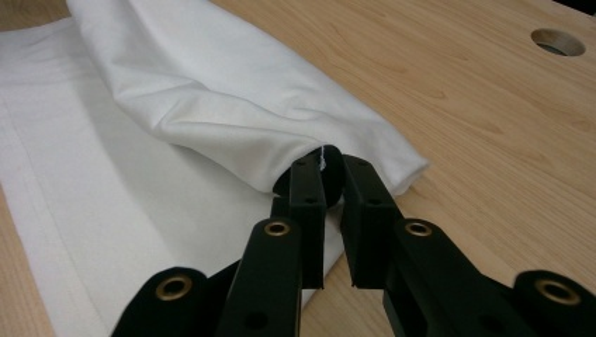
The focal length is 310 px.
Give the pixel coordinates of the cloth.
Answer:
(213, 92)

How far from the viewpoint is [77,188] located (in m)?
0.19

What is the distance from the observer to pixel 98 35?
0.581 feet

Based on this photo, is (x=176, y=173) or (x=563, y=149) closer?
(x=176, y=173)

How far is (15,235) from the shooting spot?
0.17 meters

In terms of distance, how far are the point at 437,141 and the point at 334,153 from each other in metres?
0.15

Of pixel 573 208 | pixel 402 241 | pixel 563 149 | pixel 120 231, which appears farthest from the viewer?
pixel 563 149

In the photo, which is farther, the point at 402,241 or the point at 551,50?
the point at 551,50

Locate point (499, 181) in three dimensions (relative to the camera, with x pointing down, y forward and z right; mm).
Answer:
(9, 205, 137)

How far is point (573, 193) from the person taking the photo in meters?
0.20

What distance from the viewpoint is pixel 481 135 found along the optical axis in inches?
9.01

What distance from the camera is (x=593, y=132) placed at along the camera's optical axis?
0.23 meters

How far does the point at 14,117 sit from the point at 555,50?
0.49 metres

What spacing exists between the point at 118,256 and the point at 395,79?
0.24 metres

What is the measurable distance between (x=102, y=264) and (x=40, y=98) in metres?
0.16

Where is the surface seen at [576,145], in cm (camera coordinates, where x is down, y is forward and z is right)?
(-1.7, 22.7, 20.9)

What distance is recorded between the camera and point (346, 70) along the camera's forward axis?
0.27 metres

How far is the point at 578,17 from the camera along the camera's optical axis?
338 mm
